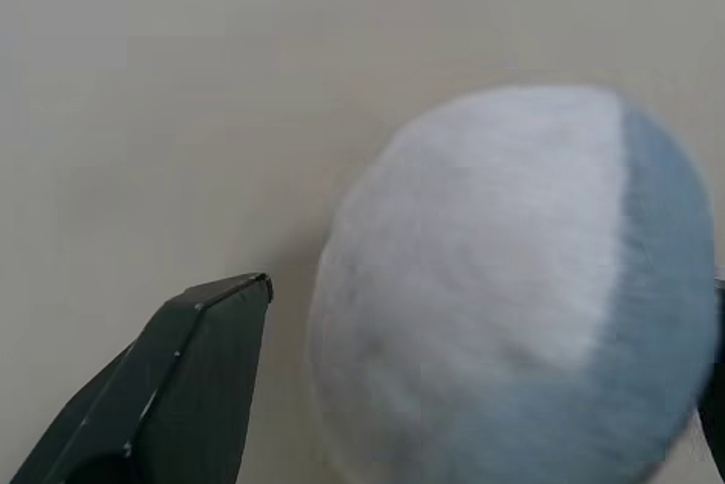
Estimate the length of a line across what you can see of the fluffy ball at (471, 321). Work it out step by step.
Actual size ≈ 5.9 cm
Edges: (309, 321), (718, 321)
Apparent size = 718 − 309 = 409 px
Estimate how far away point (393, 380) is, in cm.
7.6
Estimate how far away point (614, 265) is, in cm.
7.2
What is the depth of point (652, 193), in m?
0.089
